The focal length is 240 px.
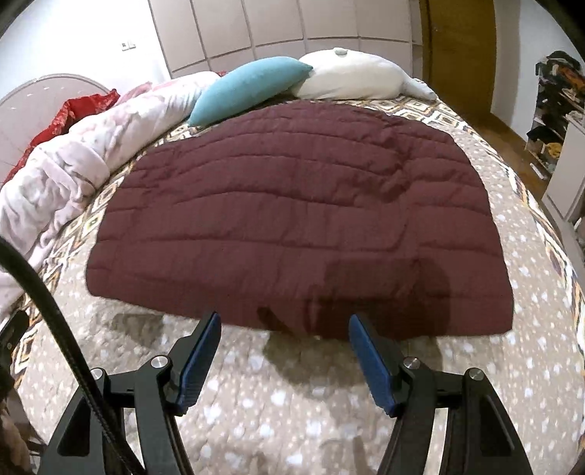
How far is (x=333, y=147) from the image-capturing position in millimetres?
248

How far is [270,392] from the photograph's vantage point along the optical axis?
0.168m

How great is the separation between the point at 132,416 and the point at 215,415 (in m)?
0.104

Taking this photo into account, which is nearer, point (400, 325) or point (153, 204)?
point (400, 325)

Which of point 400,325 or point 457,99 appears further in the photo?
point 457,99

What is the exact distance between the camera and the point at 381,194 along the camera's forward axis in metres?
0.225

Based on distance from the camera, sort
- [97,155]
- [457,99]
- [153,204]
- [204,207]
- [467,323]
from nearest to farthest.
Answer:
[467,323] < [204,207] < [153,204] < [97,155] < [457,99]

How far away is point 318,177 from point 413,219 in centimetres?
9.8

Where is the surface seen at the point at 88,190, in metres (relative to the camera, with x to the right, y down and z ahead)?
(-0.610, -0.155, 0.508)

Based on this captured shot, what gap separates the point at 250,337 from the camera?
20.5 centimetres

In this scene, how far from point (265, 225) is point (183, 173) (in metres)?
0.163

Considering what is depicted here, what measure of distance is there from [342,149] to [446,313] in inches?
7.65

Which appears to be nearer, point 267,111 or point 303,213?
point 303,213

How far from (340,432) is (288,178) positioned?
22.8cm

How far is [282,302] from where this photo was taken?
0.166m

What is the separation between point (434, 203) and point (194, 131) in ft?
2.526

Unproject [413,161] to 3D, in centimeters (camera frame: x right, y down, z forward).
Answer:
(14.7, -9.4, 25.2)

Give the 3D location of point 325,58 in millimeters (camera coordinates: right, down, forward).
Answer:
(115, -600, 623)

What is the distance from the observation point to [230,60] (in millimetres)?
1576

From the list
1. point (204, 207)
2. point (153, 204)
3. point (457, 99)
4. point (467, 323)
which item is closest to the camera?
point (467, 323)

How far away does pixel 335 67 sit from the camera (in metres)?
0.612

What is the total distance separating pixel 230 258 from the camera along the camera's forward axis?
0.181 metres

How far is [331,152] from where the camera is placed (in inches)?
9.57
